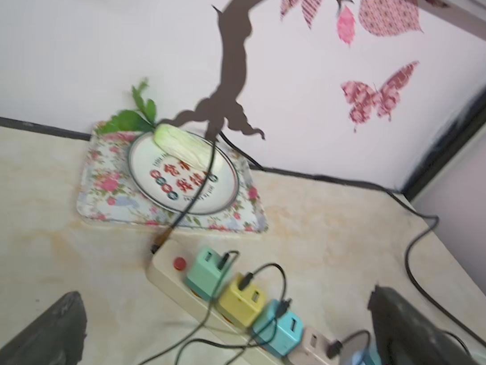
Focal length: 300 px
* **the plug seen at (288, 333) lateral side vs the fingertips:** right
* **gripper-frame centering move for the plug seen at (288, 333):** right 6.5 centimeters / down 20.9 centimeters
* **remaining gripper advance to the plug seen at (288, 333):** 12.6 centimeters
